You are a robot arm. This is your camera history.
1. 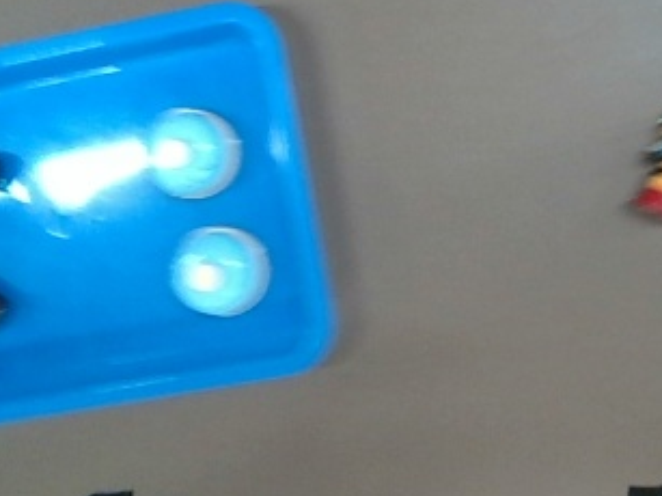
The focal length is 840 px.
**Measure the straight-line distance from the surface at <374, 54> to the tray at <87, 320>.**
around 29.1cm

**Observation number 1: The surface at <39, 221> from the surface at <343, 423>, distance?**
around 27.2cm

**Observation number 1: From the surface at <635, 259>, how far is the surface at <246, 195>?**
around 28.3cm

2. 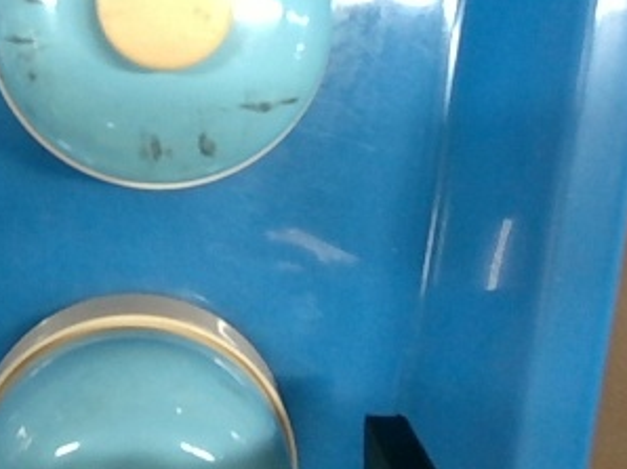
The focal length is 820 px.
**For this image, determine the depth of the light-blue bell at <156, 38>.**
around 11.2cm

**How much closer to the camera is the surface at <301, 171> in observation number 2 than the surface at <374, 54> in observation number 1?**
42.5cm

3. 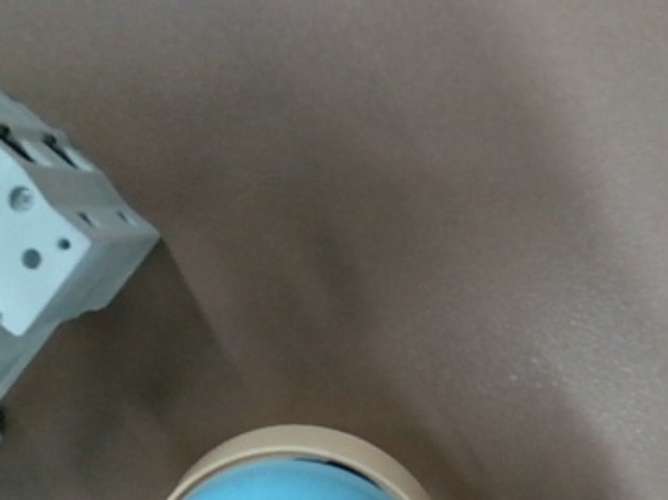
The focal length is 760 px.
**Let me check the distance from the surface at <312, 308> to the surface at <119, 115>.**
around 5.3cm

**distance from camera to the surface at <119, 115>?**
around 15.2cm

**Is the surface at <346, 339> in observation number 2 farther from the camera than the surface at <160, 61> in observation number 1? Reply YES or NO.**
NO

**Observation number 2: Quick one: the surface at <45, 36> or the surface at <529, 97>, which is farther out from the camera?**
the surface at <529, 97>

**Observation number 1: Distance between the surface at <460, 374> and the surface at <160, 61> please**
around 31.5cm

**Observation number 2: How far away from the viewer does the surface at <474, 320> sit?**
around 16.4cm

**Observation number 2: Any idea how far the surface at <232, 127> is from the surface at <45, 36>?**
around 3.2cm

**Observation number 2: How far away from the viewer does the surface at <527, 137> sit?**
around 15.3cm

